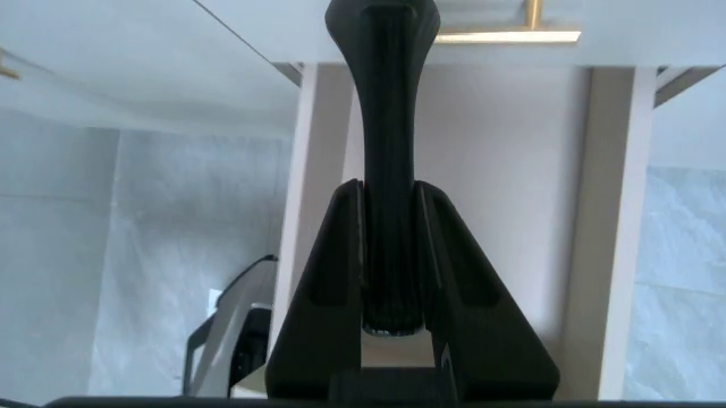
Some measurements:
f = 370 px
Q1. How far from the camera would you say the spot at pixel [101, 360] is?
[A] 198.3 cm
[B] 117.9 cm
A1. B

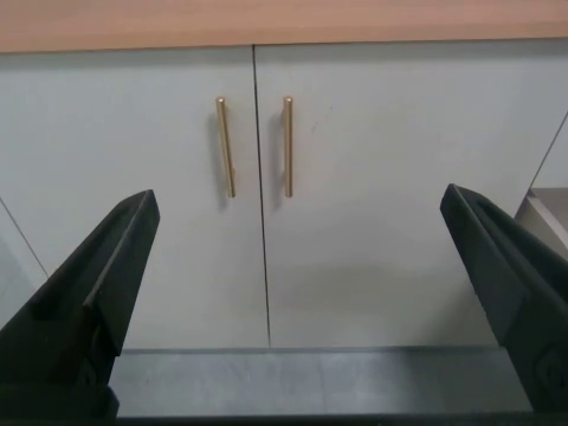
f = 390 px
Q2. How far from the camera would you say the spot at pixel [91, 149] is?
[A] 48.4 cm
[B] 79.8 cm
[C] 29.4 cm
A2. A

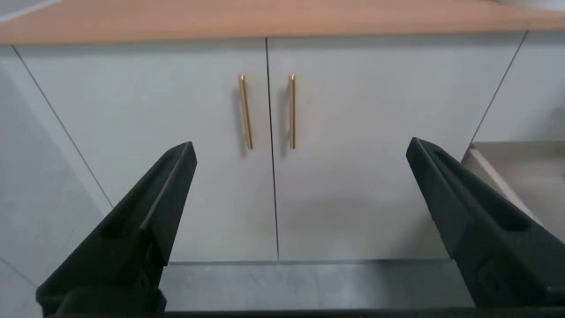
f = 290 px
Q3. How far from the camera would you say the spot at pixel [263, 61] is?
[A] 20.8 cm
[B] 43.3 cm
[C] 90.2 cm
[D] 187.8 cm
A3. B

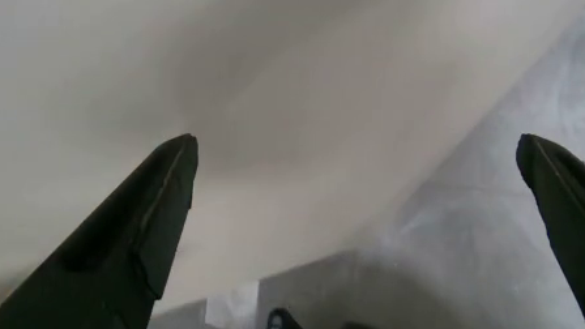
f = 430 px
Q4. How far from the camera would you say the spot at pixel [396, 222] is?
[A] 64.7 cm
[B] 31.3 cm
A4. A

